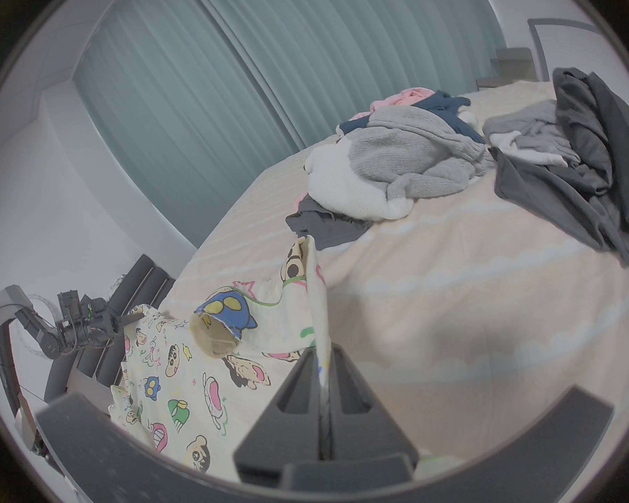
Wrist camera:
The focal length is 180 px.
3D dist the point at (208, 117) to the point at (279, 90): 22.2in.
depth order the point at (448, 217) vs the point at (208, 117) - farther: The point at (208, 117).
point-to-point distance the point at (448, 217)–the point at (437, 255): 2.2in.
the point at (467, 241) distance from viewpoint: 5.4in.
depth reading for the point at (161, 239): 60.5in.
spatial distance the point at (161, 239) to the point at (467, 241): 88.4in.
